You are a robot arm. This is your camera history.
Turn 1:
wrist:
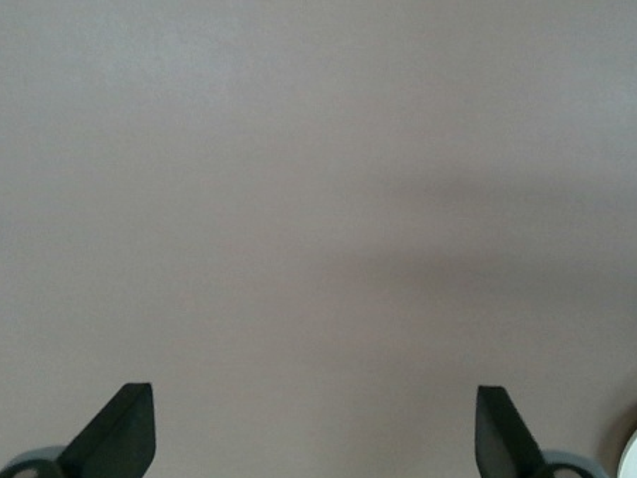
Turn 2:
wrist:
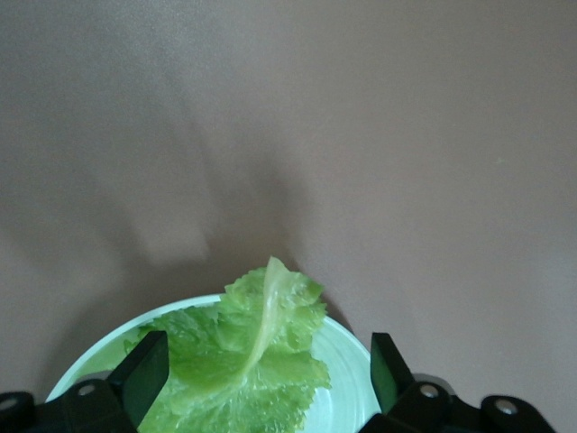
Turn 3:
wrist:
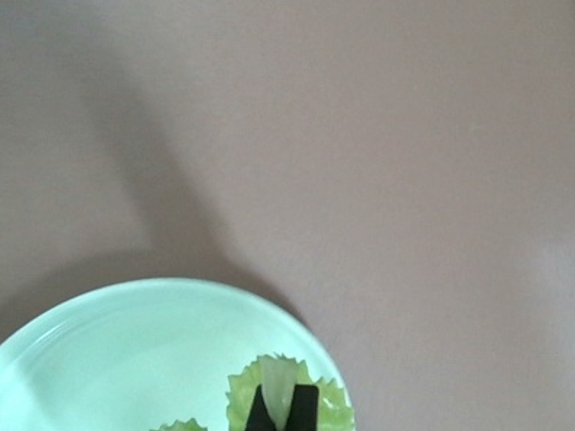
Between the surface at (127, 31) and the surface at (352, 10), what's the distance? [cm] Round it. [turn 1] 24
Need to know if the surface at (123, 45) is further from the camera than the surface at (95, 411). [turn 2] Yes
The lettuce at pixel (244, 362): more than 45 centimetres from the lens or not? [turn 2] No
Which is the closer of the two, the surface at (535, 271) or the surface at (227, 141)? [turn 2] surface at (227, 141)
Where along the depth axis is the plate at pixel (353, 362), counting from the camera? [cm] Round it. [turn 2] 21
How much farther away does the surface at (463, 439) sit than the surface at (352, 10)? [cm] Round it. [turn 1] 11
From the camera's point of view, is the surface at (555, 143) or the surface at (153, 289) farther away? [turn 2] surface at (555, 143)
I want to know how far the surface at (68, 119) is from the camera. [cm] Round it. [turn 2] 17
